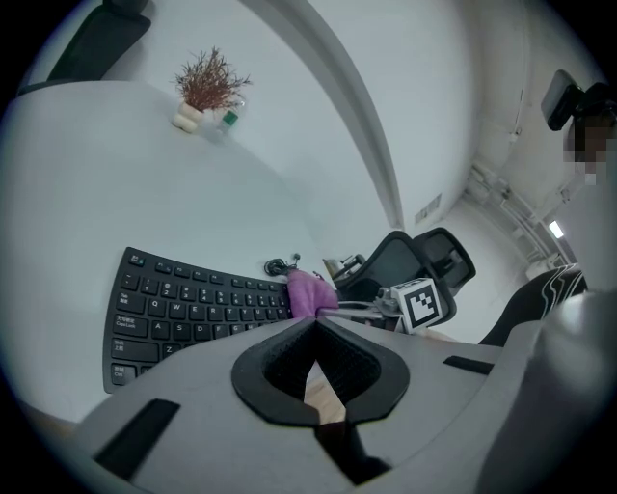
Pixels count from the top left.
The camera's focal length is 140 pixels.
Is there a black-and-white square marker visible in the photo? Yes, a black-and-white square marker is visible on the right side.
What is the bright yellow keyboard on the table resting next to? The keyboard is black, not yellow, and it rests next to a purple item.
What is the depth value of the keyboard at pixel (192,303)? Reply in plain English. About 114 millimetres from the camera.
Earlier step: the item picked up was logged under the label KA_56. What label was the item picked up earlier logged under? KA_56
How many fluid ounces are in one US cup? There are 8 US fluid ounces in one US cup.
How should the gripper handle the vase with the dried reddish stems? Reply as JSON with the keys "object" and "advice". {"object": "vase with dried reddish stems", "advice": "Grip the pale vase gently by its body, keep it upright, and avoid touching the brittle stems."}
